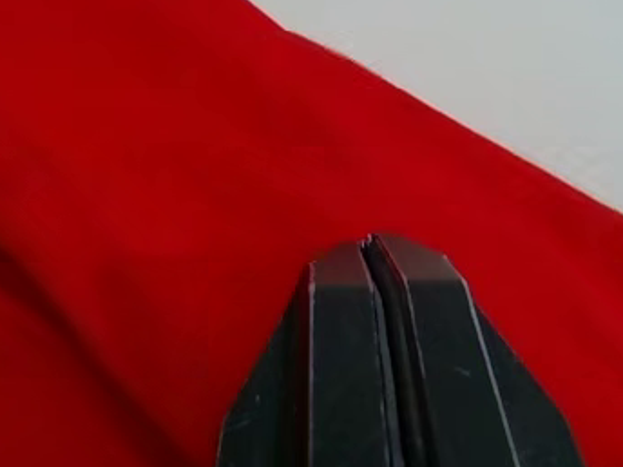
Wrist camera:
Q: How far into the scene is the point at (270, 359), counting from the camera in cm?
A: 6.9 cm
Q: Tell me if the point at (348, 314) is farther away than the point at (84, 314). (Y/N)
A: N
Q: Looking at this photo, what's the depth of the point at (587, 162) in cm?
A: 14.0 cm
